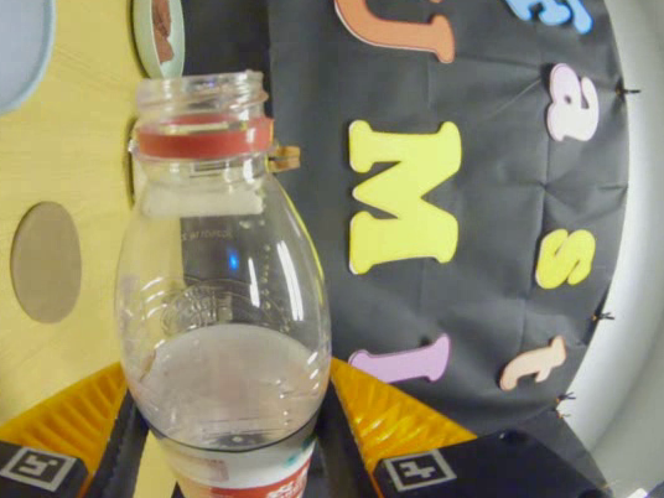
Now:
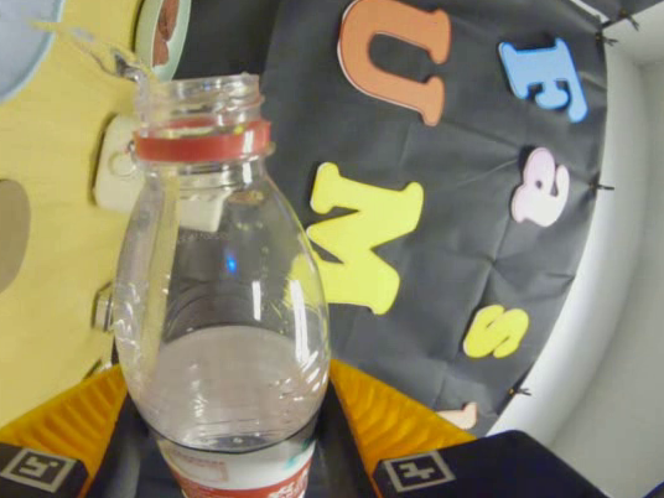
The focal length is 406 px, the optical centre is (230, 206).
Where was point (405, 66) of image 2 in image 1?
[406, 11]
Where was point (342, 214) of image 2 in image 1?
[384, 169]
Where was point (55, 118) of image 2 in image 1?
[77, 131]
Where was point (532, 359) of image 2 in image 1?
[607, 280]
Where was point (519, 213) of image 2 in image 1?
[557, 132]
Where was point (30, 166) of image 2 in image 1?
[65, 185]
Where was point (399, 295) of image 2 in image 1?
[460, 238]
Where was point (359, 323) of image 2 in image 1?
[428, 275]
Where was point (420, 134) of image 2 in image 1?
[439, 74]
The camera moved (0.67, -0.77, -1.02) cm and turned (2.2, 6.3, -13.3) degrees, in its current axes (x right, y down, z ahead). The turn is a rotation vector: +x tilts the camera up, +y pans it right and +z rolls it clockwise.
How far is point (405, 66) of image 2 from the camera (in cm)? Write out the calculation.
In image 1: (406, 11)
Lens distortion: too large to triangulate
Depth by eye ≈ 85.4 cm
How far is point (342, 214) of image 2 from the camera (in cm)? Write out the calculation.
In image 1: (384, 169)
Lens distortion: too large to triangulate
Depth by eye ≈ 87.2 cm
